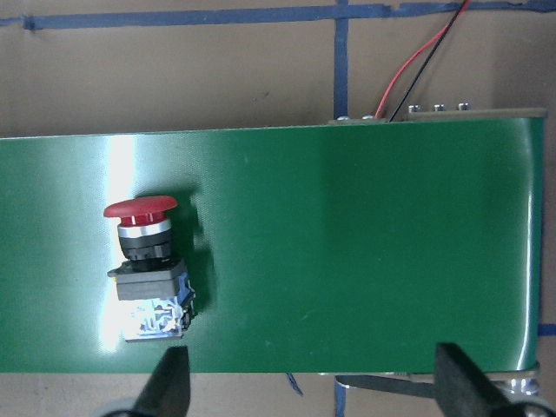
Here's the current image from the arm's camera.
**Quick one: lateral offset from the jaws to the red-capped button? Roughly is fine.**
Estimate: 9 cm left.

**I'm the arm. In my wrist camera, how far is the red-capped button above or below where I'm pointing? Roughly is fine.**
Moving 5 cm up aligns it.

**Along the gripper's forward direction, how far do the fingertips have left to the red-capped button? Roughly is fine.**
Roughly 7 cm ahead of the tips.

